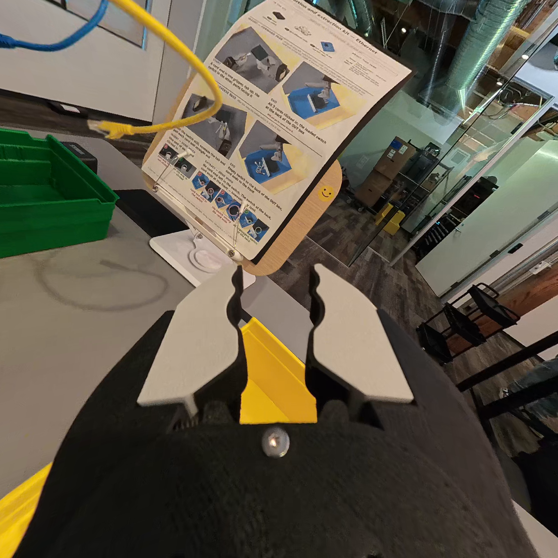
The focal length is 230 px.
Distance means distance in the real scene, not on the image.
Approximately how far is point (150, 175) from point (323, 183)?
32.2cm

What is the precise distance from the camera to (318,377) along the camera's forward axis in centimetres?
7.1

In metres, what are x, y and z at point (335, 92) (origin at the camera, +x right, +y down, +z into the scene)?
(0.089, -0.294, 0.368)

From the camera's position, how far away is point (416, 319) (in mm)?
2719

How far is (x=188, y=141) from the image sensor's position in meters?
0.423

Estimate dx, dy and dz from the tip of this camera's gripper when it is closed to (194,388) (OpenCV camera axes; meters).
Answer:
(-0.022, 0.037, -0.080)

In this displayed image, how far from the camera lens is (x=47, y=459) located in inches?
9.39

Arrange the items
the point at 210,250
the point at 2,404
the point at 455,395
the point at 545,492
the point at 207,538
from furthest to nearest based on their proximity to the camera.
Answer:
the point at 545,492 > the point at 210,250 > the point at 2,404 > the point at 455,395 > the point at 207,538

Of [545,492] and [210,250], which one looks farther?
[545,492]

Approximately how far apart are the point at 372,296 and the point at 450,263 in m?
2.152

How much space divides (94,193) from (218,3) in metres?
3.557

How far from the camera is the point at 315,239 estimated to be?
119.35 inches

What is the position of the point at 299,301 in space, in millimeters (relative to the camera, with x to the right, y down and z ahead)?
(164, 183, 1878)

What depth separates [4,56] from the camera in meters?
1.859

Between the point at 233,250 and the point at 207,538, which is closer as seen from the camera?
the point at 207,538

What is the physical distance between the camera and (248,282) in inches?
22.99

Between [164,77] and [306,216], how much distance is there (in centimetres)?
360.9

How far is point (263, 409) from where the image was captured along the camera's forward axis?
1.244 feet

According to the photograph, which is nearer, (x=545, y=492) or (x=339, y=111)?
(x=339, y=111)

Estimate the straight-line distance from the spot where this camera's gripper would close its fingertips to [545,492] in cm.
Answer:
123.2

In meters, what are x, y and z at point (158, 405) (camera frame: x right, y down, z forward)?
(-0.032, 0.033, 0.061)

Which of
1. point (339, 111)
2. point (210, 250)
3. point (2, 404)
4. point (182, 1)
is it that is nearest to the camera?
point (2, 404)

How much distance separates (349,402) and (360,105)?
0.436 metres

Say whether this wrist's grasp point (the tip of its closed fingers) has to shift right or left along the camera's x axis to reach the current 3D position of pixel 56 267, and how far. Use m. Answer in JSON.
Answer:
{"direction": "left", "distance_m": 0.363}

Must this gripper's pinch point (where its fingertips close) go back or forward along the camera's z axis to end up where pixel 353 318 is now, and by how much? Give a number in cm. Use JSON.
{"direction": "back", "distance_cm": 5.7}

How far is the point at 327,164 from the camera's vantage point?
0.365 metres

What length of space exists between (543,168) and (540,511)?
13.814 ft
